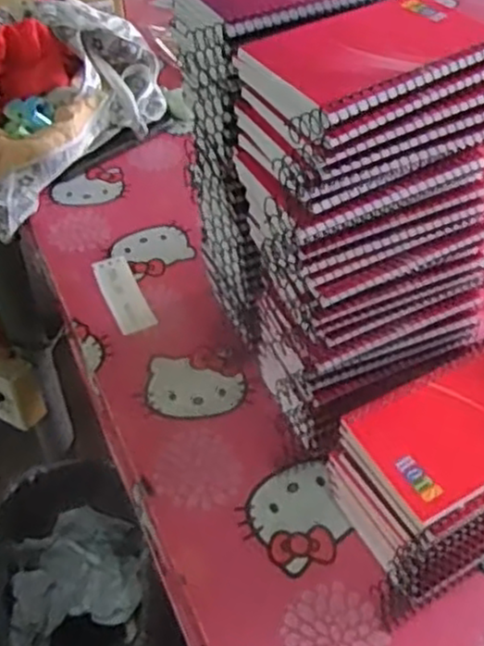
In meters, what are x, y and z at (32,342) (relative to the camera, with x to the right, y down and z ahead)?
(-0.324, 0.028, 1.172)

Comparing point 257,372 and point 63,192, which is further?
point 63,192

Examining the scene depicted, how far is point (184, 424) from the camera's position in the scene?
581 millimetres

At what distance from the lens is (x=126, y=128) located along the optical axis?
86.3cm

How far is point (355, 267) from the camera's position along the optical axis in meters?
0.438

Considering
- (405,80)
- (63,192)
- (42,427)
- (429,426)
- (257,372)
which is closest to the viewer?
(405,80)

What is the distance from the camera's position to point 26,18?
0.836 meters

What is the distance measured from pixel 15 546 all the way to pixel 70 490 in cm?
11.0

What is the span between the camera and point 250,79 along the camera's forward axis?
1.295ft

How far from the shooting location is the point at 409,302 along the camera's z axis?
48.1cm

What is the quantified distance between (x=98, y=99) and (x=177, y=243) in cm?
22.5

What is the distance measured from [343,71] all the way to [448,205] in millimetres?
117

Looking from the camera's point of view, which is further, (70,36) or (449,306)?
(70,36)

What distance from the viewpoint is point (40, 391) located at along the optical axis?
122.6cm

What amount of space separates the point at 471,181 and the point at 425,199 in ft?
0.113

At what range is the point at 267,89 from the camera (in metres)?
0.382

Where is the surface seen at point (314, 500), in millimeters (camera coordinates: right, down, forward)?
(51, 121, 521)

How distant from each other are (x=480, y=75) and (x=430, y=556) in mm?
271

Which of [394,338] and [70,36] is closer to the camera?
[394,338]

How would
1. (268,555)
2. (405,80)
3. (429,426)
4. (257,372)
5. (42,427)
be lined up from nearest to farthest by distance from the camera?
(405,80)
(429,426)
(268,555)
(257,372)
(42,427)

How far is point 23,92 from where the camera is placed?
809mm

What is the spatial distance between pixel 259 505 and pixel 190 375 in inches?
5.30

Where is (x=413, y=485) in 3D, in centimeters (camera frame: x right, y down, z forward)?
(9.8, 9.1, 42.5)
